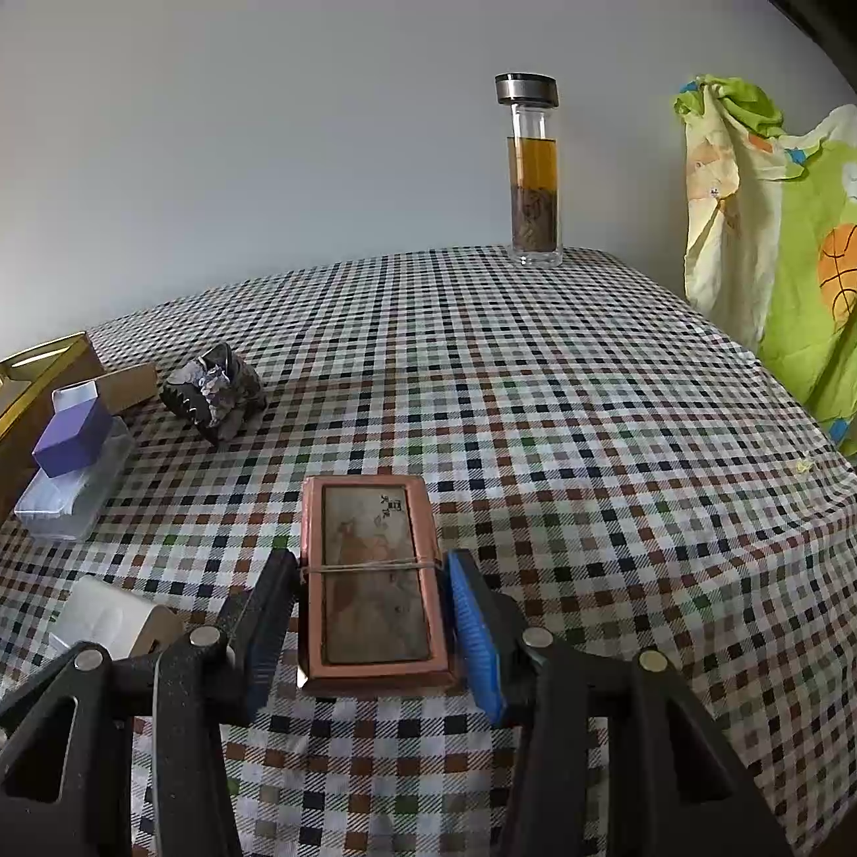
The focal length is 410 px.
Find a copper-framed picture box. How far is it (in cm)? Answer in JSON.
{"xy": [372, 623], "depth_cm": 10.0}
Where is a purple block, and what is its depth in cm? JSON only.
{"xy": [72, 438], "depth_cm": 16.1}
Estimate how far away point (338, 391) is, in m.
0.230
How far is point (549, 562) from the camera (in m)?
0.130
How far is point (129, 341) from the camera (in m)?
0.374
